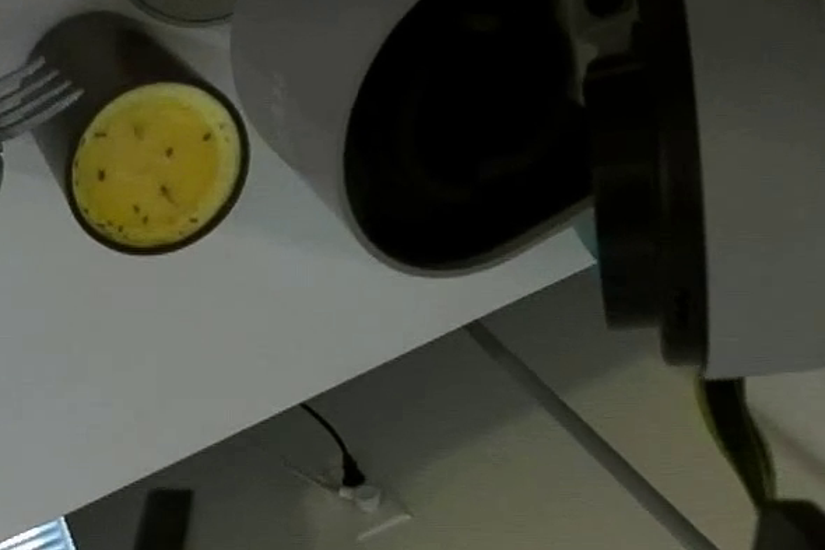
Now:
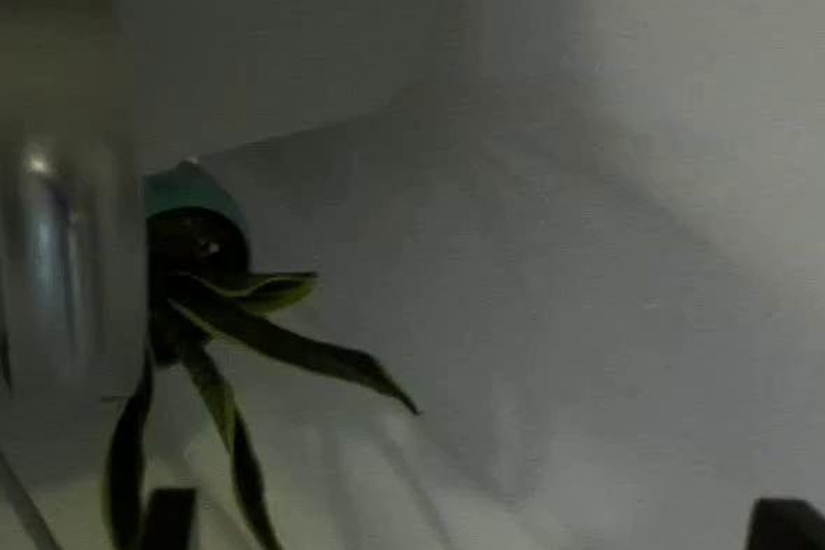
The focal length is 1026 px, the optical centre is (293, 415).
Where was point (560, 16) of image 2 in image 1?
out of view
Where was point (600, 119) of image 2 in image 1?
out of view
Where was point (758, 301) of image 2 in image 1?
out of view
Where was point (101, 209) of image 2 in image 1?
out of view
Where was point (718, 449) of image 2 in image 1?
out of view
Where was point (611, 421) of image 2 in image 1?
out of view
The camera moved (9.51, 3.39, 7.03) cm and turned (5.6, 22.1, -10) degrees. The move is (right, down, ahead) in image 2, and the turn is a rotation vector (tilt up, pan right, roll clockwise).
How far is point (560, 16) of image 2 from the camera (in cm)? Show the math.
In image 1: out of view, so can't triangulate
Depth by eye ≈ 68.4 cm
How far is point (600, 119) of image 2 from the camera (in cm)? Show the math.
In image 1: out of view, so can't triangulate
Depth by eye ≈ 68.1 cm
